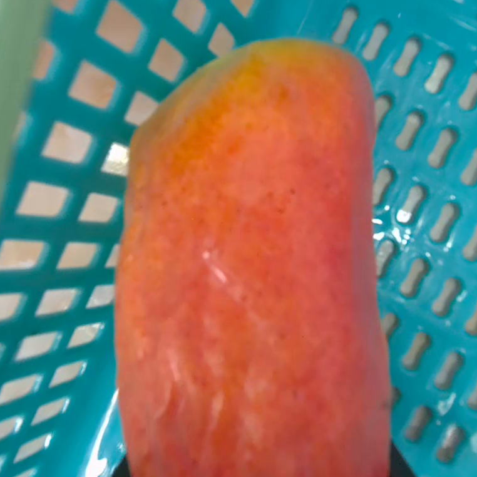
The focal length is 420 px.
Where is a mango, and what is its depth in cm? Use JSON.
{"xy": [250, 345], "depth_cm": 6.9}
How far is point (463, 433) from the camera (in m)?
0.125
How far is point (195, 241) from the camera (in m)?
0.071
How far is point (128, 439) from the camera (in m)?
0.073
